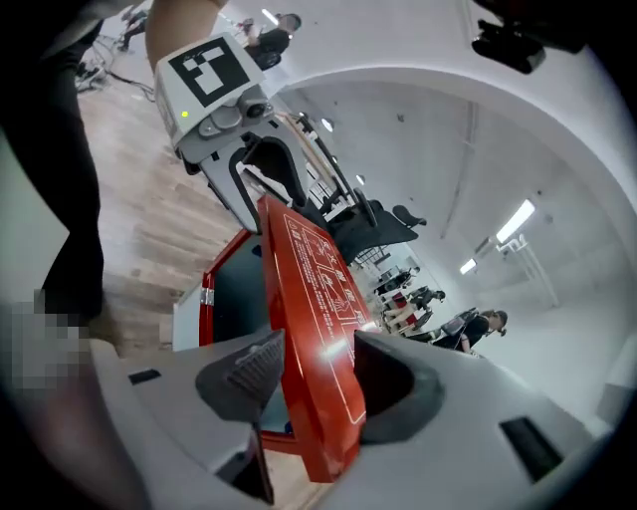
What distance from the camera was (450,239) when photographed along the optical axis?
4.34 metres

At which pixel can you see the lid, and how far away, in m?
(313, 298), 0.168 m

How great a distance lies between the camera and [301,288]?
0.16m

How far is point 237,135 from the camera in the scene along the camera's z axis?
0.12m

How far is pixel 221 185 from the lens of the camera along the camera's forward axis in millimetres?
125

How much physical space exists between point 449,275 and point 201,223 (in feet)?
21.88

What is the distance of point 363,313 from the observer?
0.24m

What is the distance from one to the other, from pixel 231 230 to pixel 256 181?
4.042 ft

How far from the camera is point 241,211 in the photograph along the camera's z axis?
140 mm

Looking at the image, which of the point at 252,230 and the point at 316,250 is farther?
the point at 316,250

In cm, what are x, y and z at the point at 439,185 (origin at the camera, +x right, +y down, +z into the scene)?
(334.1, -197.4, 323.1)

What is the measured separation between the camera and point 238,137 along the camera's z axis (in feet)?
0.40

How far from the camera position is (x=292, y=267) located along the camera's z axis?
0.578 feet

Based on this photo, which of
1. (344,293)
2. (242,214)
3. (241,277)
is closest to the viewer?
(242,214)

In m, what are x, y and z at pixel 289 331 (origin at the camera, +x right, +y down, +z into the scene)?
(-0.024, 0.062, 0.120)

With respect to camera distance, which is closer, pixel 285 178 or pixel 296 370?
pixel 296 370

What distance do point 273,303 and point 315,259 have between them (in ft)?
0.35

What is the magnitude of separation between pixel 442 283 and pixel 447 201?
9.513ft
